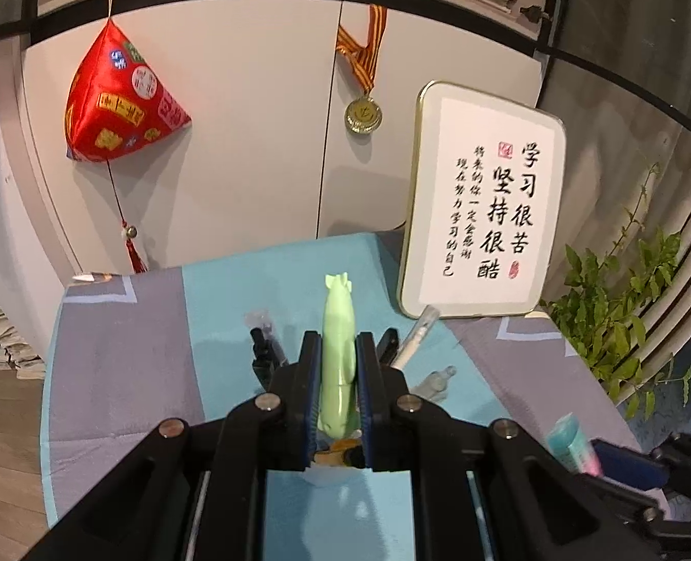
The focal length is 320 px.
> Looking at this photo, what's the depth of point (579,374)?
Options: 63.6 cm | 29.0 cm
29.0 cm
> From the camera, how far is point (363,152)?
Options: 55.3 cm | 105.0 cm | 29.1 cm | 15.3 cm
55.3 cm
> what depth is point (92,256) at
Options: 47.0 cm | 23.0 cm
47.0 cm
